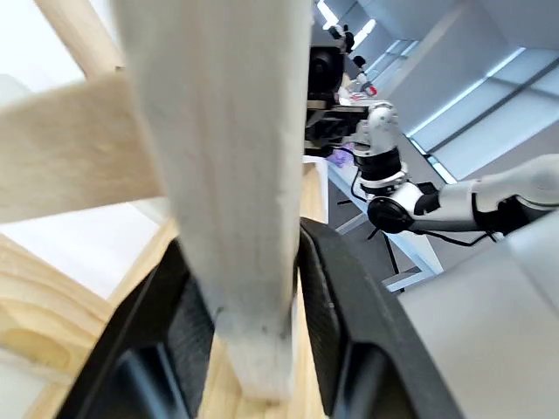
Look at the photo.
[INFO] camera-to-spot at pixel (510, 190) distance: 34.0 cm.
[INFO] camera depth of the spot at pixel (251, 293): 6.9 cm.
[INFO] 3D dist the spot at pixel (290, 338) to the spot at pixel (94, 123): 8.4 cm.
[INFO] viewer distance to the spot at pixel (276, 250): 6.1 cm.
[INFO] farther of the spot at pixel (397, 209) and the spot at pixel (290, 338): The spot at pixel (397, 209).
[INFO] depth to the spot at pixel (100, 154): 6.9 cm.
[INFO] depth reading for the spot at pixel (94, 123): 6.5 cm.
